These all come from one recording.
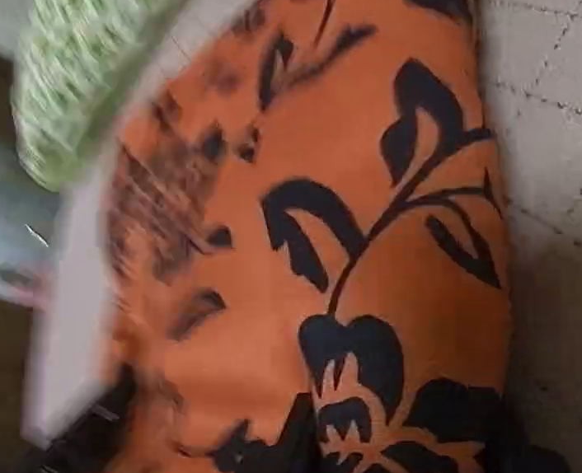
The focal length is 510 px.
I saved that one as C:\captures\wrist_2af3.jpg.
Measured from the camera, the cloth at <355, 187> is 11.5 cm away.
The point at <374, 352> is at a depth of 9.4 cm.
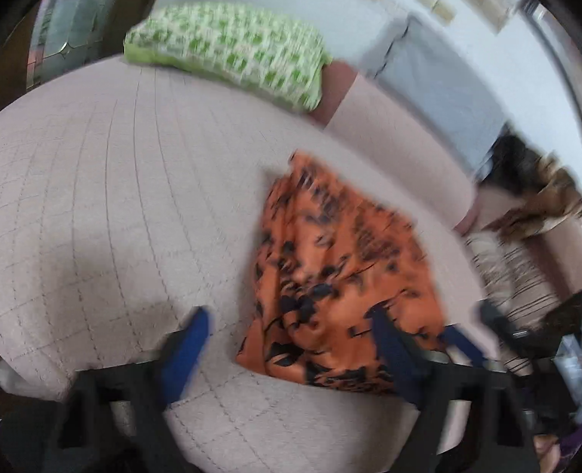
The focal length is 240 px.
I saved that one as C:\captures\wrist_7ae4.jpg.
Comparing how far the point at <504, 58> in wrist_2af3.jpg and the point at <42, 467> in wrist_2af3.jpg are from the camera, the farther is the point at <42, 467> in wrist_2af3.jpg.
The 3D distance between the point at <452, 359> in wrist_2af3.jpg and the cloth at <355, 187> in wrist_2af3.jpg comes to 4.5 cm.
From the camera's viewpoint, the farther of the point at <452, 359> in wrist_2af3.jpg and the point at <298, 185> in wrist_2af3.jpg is the point at <298, 185> in wrist_2af3.jpg.
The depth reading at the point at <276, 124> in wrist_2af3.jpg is 14.8 cm.
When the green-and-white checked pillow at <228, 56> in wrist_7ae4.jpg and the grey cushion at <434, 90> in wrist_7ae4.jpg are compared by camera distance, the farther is the grey cushion.
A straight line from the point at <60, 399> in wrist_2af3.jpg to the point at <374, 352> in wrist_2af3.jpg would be 60.1 cm long.
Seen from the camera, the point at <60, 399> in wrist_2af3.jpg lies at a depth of 57.5 cm.
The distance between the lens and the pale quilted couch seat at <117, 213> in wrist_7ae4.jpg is 15.9 cm.
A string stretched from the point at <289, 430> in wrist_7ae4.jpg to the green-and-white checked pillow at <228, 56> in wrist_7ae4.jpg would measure 59.8 cm.
